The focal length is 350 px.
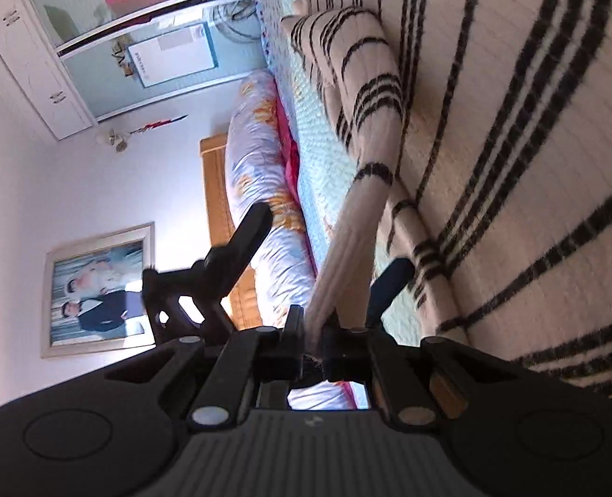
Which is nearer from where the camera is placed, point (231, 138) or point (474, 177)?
point (474, 177)

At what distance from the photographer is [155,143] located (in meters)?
2.207

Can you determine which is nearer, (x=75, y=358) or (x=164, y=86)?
(x=75, y=358)

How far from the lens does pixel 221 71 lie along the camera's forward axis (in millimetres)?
2334

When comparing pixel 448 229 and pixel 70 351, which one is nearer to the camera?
pixel 448 229

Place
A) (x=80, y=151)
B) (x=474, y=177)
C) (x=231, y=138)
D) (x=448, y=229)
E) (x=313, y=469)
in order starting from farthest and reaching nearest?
(x=80, y=151) → (x=231, y=138) → (x=448, y=229) → (x=474, y=177) → (x=313, y=469)

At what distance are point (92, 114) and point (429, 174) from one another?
2.975 metres

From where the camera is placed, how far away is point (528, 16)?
0.215 feet

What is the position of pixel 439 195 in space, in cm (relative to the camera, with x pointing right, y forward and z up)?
(6.3, 15.7, 2.5)

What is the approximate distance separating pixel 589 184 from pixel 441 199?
0.291 feet

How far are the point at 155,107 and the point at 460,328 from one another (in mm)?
2728

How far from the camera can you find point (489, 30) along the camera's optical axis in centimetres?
8.4

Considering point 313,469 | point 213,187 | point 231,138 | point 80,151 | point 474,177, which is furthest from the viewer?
point 80,151

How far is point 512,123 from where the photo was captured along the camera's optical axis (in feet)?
0.301

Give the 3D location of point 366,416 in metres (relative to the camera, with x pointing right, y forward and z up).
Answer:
(0.011, 0.058, -0.031)

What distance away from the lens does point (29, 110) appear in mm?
2004

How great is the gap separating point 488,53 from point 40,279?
2.596m

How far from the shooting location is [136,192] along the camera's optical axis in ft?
6.793

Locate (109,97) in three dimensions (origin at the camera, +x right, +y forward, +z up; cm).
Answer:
(-152.8, 223.2, 115.0)

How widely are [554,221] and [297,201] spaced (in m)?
1.224

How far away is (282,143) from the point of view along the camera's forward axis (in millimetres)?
1386

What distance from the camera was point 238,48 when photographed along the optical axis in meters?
2.191

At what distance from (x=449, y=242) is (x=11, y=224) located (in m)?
2.767
